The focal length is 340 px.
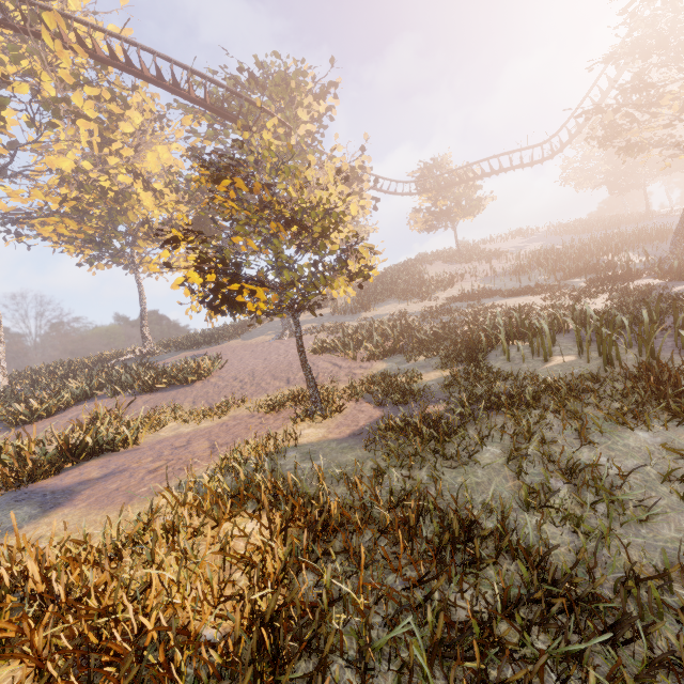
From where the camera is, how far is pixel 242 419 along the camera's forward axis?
33.9 ft

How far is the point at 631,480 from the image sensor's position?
4.25 metres

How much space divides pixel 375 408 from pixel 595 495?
4.84m

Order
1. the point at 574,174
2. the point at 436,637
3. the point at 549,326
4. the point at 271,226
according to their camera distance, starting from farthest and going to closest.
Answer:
1. the point at 574,174
2. the point at 549,326
3. the point at 271,226
4. the point at 436,637

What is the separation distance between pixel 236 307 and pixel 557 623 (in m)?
7.21

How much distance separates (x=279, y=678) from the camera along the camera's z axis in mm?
2242

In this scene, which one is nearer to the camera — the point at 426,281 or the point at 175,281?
the point at 175,281

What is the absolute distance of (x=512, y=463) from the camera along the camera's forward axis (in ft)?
15.6

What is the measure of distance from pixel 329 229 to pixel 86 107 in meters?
23.9

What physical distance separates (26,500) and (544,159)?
128 ft

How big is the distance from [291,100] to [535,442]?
90.5 feet

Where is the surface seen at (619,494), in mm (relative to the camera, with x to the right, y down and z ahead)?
(3043, 1671, 3752)

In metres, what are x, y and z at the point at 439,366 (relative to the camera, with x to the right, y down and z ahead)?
(3.12, 0.77, 10.92)

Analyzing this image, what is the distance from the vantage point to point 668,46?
667 inches

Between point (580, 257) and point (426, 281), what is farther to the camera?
point (426, 281)

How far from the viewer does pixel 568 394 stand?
6.22 meters

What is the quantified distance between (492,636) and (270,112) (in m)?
23.9

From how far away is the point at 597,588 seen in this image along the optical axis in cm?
298

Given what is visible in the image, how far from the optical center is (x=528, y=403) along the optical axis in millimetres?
6082

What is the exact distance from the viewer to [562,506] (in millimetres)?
3834

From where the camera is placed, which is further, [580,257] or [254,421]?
[580,257]

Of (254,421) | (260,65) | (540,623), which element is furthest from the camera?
(260,65)

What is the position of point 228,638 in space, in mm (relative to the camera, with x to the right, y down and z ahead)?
(-859, 2237, 2580)
